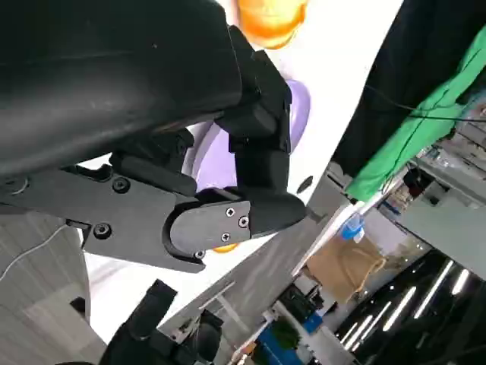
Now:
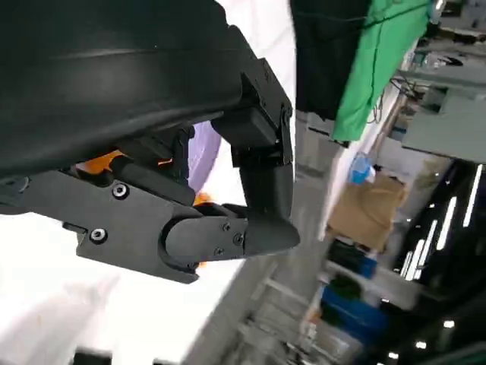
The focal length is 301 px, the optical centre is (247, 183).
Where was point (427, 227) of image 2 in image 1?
[380, 306]
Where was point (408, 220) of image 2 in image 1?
[366, 292]
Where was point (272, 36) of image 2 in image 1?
[347, 97]
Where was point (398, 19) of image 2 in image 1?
[435, 119]
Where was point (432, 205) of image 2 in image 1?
[391, 287]
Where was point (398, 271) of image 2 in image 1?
[338, 336]
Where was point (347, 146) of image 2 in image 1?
[354, 203]
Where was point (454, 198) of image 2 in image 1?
[414, 287]
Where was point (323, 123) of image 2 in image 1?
[342, 176]
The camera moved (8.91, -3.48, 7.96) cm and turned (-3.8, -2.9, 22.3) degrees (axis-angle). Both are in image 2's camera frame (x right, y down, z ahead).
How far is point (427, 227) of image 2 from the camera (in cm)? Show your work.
In image 1: (380, 306)
Lens distortion: small
Without the rotation = (380, 306) rotated by (3.8, 2.9, -22.3) degrees = (429, 224)
Disparity in y = 224 - 227 = -3 px, too small to triangulate
Depth by eye ≈ 515.1 cm
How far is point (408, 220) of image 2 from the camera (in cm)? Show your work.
In image 1: (366, 292)
Lens distortion: small
Without the rotation = (366, 292) rotated by (3.8, 2.9, -22.3) degrees = (411, 217)
Disparity in x = 411 - 408 = 3 px, too small to triangulate
Depth by eye ≈ 543.2 cm
